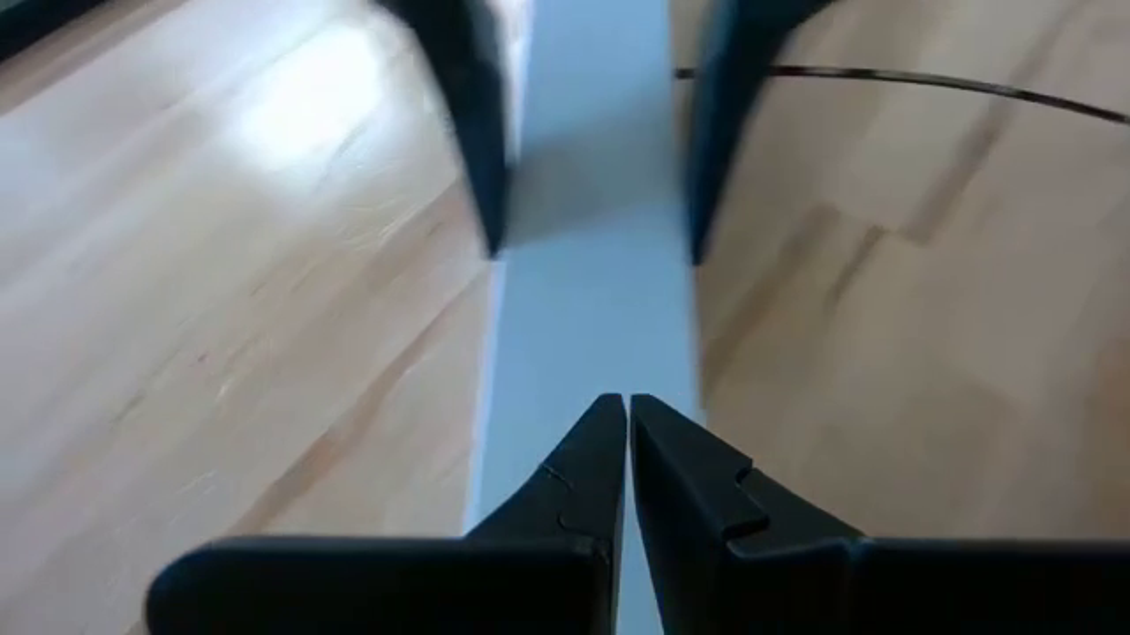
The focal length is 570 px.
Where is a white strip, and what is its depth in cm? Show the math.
Pixel: (590, 336)
Edge pixels: (501, 256), (691, 278)
Apparent span = √((691 − 501)² + (278 − 256)²) = 191 px
Real span ≈ 5.1 cm
Distance = focal length × real span / apparent span = 570 × 5.1 / 191 = 15.2 cm
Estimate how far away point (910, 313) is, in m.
0.196
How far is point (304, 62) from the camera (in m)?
0.310
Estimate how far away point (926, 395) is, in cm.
18.1
